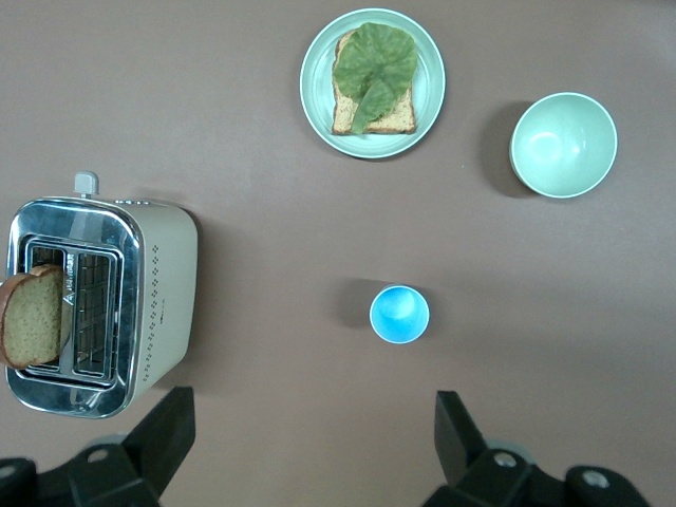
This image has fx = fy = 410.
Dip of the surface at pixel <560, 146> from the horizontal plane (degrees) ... 7
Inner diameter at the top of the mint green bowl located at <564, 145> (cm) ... 12.2
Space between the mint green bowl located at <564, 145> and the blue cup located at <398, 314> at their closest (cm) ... 21.0
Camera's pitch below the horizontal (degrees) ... 84
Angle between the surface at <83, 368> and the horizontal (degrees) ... 11
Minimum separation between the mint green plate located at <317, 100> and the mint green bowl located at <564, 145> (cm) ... 10.2
